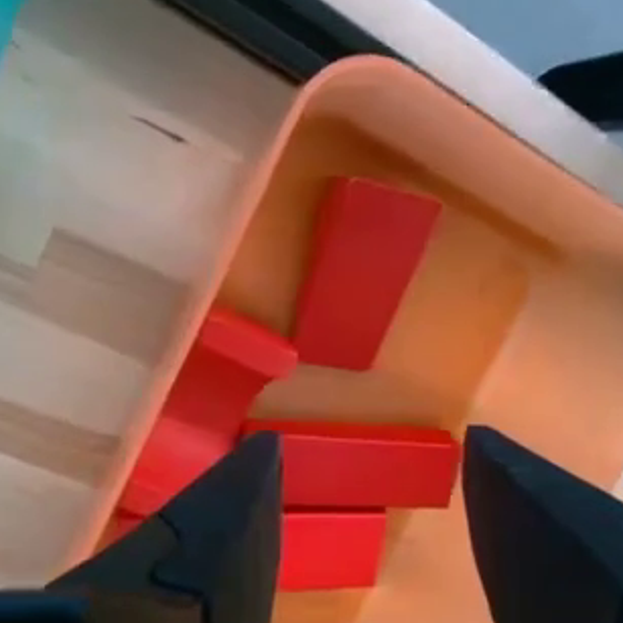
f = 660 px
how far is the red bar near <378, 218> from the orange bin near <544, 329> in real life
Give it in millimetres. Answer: 82mm
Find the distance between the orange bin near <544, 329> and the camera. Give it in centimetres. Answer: 23.3cm
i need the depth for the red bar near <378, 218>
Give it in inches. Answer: 7.5in
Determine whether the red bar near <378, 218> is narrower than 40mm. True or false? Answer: True
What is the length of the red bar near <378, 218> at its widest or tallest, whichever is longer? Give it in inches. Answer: 2.3in
